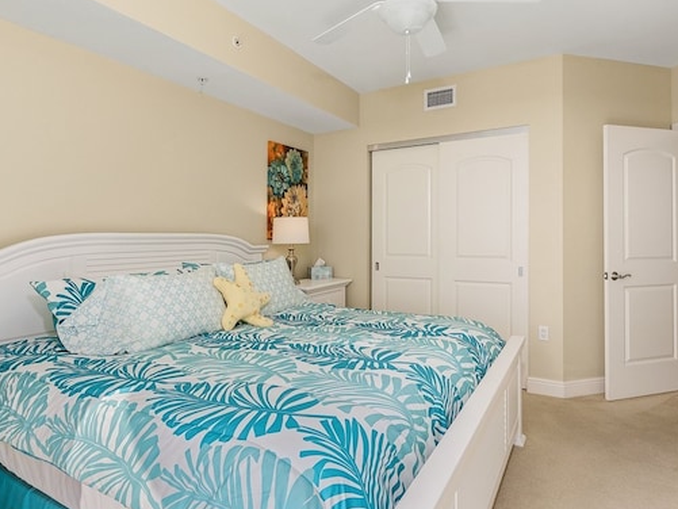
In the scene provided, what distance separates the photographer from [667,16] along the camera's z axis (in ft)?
8.48

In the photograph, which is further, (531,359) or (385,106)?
(385,106)

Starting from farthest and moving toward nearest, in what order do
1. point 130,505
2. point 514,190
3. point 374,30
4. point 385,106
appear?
point 385,106
point 514,190
point 374,30
point 130,505

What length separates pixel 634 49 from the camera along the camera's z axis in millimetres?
3026

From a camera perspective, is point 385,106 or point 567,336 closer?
point 567,336

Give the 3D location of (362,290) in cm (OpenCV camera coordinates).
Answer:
(23, 35, 418)

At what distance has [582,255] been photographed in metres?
3.22

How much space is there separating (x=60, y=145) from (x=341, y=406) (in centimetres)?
215

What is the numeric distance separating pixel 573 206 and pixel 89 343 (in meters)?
3.21

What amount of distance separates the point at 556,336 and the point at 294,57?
9.46 ft

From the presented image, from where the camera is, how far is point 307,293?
357 centimetres

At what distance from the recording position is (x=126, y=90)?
8.74ft

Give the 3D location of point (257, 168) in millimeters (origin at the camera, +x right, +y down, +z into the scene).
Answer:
(-682, -730, 3651)

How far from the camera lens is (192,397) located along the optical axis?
132cm

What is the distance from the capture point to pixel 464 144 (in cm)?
360

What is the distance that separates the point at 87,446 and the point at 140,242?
4.95ft

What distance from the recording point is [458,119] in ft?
11.9

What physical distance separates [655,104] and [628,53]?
0.53m

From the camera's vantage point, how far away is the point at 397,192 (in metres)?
3.98

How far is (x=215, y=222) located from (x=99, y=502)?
217cm

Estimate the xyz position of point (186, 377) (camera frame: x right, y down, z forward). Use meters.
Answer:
(-0.51, 0.41, 1.49)

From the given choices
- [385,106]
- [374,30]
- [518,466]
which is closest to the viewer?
[518,466]
